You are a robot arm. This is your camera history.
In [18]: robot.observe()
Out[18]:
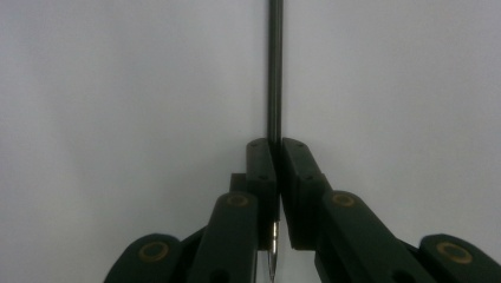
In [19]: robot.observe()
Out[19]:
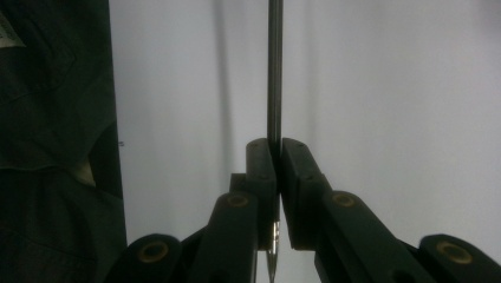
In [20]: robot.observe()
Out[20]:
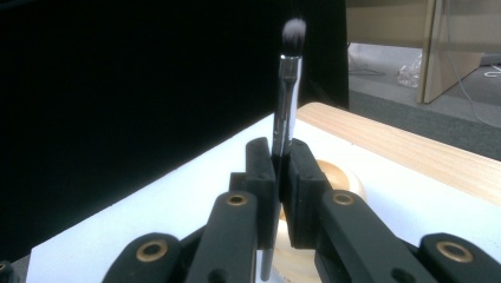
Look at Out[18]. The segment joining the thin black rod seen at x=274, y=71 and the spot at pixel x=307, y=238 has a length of 7 centimetres.
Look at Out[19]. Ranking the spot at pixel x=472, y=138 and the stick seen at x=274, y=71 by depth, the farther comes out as the spot at pixel x=472, y=138.
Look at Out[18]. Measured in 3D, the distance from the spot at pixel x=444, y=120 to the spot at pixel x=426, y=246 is 8 centimetres.
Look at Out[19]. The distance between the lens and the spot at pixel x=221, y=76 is 17 centimetres.
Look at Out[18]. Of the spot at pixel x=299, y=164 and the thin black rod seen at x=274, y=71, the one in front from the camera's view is the spot at pixel x=299, y=164.
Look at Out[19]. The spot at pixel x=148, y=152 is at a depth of 16 centimetres.
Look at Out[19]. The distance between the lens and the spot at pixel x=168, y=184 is 16 centimetres.
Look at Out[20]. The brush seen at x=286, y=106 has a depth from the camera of 8 centimetres.
